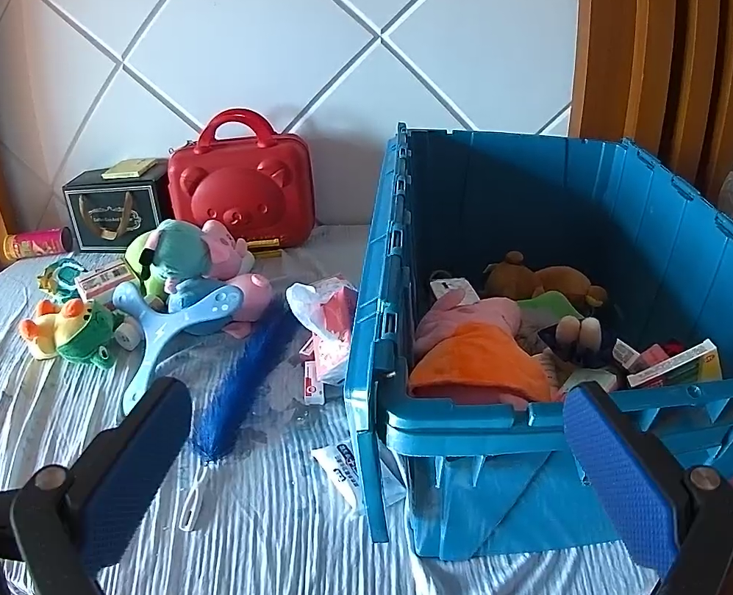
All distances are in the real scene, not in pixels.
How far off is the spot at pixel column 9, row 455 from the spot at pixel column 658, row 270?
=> 0.981m
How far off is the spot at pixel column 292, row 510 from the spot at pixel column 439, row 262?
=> 0.499m
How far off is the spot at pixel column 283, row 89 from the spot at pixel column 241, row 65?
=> 0.111m
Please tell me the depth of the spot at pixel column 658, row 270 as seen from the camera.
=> 0.536m
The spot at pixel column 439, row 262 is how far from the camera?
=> 0.805m
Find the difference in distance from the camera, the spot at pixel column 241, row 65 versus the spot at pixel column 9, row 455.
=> 0.376m
